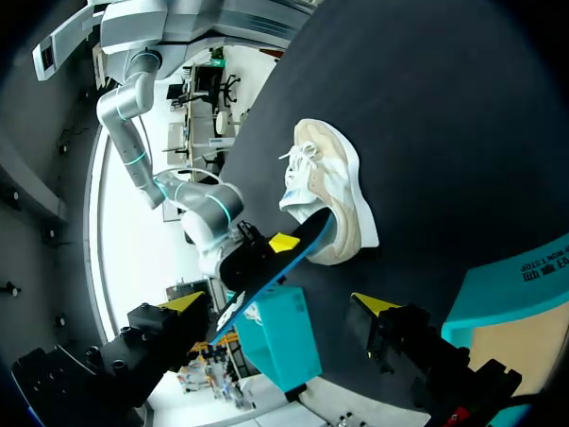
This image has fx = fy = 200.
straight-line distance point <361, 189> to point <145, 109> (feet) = 2.0
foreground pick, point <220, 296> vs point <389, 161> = point <389, 161>
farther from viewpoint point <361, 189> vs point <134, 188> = point <134, 188>
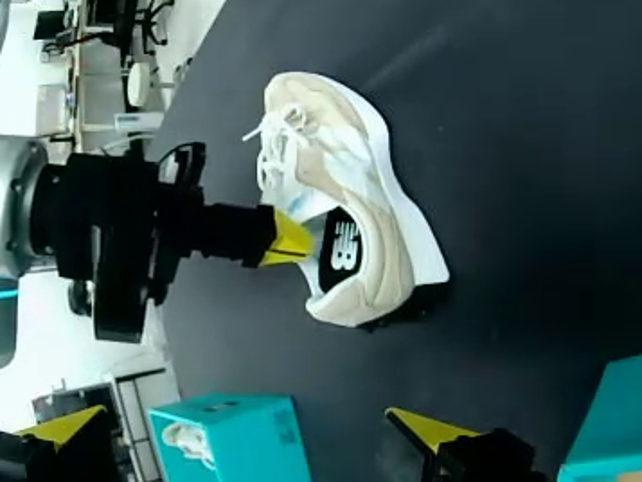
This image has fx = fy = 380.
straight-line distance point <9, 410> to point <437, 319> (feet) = 10.8
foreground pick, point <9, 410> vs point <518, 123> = point <518, 123>
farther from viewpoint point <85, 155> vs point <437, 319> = point <437, 319>
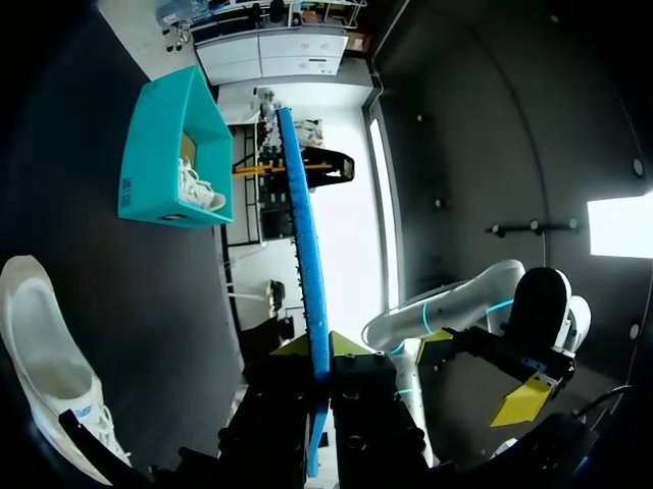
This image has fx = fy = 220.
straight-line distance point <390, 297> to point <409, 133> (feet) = 8.9
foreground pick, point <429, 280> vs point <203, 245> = point <203, 245>
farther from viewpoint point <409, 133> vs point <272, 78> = point <409, 133>
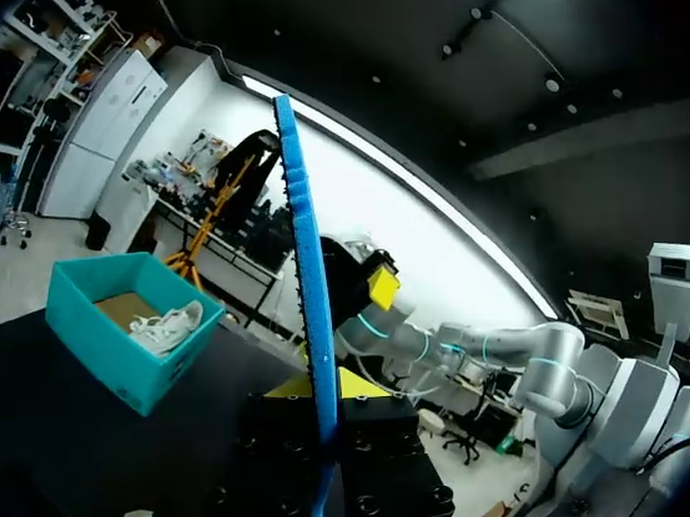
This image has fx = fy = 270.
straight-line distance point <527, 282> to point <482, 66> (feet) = 10.4
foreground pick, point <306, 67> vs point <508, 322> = point <306, 67>
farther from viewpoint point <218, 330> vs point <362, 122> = point <362, 122>
